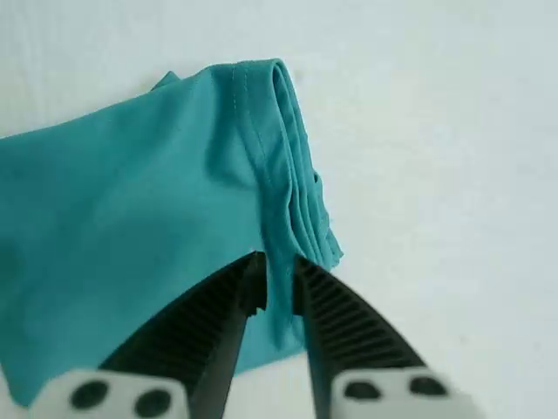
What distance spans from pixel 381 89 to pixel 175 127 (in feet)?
0.38

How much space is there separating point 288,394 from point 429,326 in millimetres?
85

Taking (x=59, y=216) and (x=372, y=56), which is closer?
(x=59, y=216)

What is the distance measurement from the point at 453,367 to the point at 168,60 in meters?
0.23

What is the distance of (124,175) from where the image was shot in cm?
18.8

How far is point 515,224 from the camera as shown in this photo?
0.23 metres

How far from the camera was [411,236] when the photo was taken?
22.0 centimetres

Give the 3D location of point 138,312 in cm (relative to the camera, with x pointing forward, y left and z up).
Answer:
(18.6, 7.0, -4.9)

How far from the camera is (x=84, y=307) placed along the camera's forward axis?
0.18 meters

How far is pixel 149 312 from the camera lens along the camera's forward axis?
0.19 meters

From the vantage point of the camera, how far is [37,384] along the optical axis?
0.17 m

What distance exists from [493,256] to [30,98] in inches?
10.31

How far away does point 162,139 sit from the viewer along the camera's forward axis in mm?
190

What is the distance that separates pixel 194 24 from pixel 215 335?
179mm

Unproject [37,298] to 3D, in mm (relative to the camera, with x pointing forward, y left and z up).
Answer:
(180, 115, -41)

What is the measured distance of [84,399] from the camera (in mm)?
72

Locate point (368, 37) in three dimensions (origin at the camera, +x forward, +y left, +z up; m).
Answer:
(0.227, -0.046, 0.099)

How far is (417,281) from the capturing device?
0.715ft

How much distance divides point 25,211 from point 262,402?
0.483 ft
